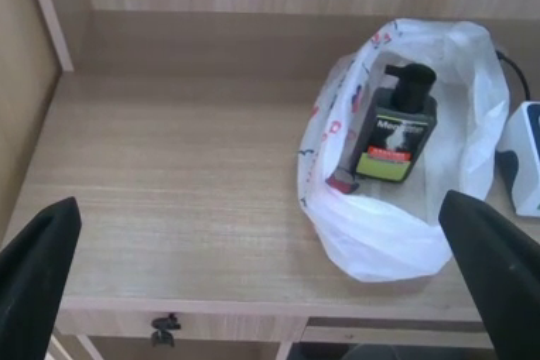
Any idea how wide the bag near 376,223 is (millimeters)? About 182 mm.
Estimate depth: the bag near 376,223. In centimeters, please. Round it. Maybe 38 cm.
